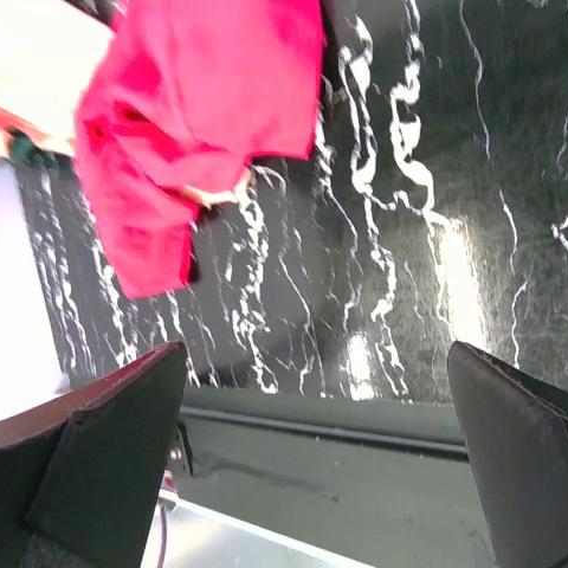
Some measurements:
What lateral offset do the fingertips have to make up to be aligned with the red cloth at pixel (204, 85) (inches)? 3.6 in left, approximately.
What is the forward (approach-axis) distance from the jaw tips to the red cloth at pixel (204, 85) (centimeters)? 28.8 cm or so.
